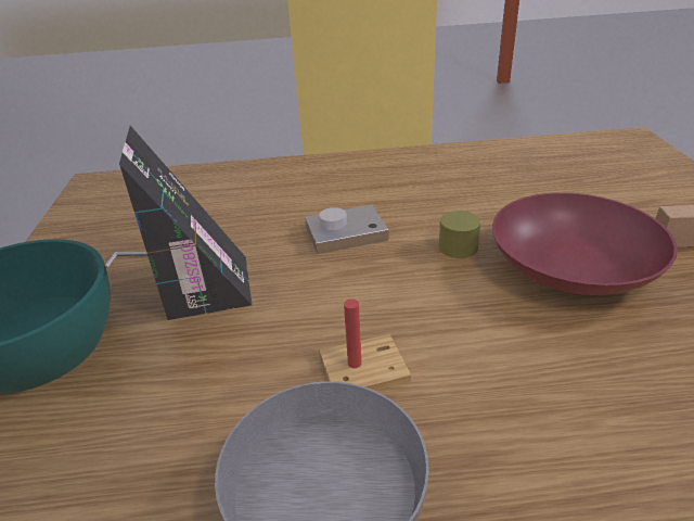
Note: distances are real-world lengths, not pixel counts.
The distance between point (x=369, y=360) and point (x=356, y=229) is 20.8cm.
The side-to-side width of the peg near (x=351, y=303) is 1.2cm.
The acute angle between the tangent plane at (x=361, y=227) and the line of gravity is 90°.
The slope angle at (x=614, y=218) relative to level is 52°.
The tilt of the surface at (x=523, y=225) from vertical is 49°.
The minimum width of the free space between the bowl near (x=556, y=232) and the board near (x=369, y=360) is 14.6cm.
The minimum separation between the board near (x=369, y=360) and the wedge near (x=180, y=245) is 10.6cm.
